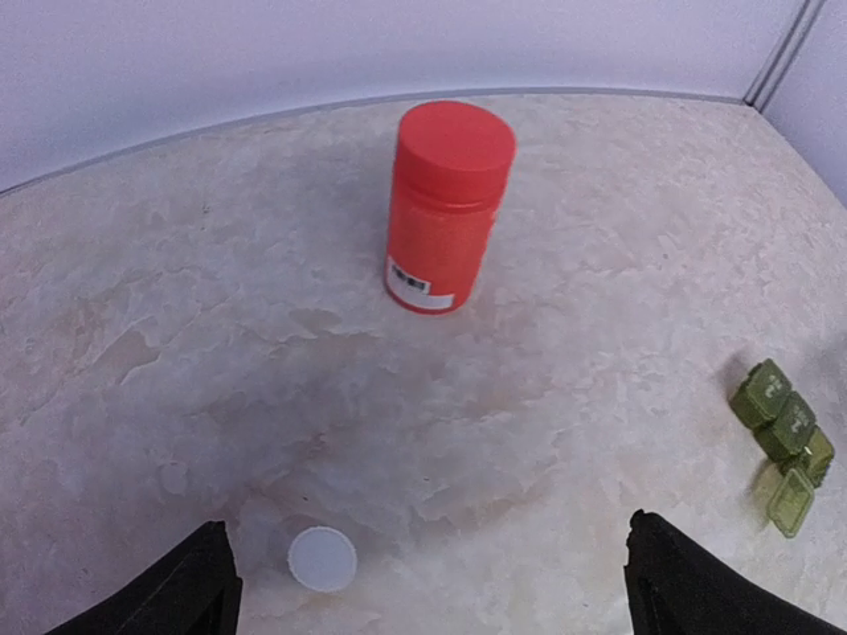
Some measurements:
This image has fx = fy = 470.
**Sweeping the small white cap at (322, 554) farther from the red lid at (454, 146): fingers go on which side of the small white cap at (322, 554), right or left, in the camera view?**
Right

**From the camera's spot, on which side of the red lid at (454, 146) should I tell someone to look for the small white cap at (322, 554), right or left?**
Left

